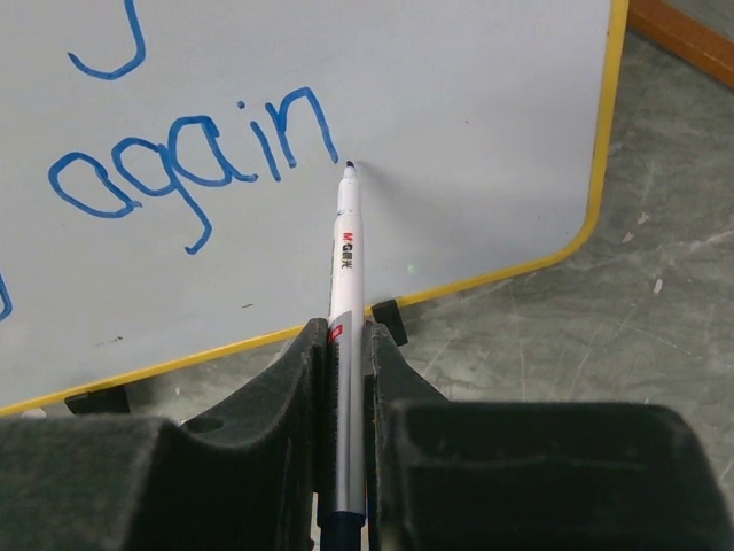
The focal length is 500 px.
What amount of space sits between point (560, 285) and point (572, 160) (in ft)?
0.295

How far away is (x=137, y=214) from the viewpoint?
0.646 feet

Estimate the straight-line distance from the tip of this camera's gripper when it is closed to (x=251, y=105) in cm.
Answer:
9.0

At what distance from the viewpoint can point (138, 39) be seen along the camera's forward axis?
15.6cm

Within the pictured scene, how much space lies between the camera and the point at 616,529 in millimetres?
30

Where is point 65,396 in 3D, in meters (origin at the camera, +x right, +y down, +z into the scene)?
(-0.156, 0.063, 0.258)

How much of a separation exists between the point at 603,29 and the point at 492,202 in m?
0.078

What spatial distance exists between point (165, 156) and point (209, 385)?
14.5 centimetres

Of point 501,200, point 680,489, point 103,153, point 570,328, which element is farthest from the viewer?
point 570,328

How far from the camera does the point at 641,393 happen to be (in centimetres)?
27.0

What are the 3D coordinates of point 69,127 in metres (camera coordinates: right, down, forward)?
(-0.102, -0.051, 0.170)

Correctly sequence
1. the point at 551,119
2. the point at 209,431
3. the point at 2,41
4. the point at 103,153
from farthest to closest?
the point at 551,119
the point at 103,153
the point at 2,41
the point at 209,431

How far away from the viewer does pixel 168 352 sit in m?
0.250

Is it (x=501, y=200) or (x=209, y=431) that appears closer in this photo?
(x=209, y=431)

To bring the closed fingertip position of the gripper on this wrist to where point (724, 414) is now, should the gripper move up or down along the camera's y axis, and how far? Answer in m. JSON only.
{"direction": "down", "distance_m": 0.058}

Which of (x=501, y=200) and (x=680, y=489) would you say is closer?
(x=680, y=489)

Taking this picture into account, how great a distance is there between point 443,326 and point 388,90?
0.143m

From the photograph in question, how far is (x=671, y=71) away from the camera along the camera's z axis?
0.298m

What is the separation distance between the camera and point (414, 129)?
193mm

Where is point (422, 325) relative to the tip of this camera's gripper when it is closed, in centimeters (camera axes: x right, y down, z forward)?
(3.6, 1.0, 13.2)

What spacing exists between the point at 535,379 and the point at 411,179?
13.9 centimetres

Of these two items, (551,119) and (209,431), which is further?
(551,119)

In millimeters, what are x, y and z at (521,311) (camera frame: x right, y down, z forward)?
(87, 20, 280)

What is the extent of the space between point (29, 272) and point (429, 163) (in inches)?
6.78

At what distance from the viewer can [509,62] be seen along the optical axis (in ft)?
0.593

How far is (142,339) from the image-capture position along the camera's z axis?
0.241m

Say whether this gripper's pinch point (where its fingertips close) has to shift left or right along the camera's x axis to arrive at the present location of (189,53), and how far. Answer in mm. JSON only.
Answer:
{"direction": "left", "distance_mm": 53}
